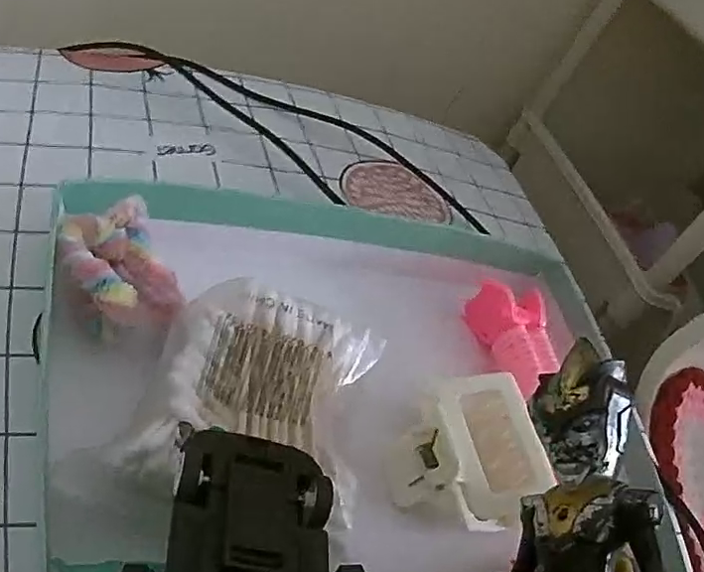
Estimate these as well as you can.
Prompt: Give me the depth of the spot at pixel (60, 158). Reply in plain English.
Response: Close to 24.2 centimetres.

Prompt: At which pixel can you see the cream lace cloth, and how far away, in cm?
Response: The camera can't see the cream lace cloth from here.

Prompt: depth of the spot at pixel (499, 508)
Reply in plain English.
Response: 18.8 centimetres from the camera.

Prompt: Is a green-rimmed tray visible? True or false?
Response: True.

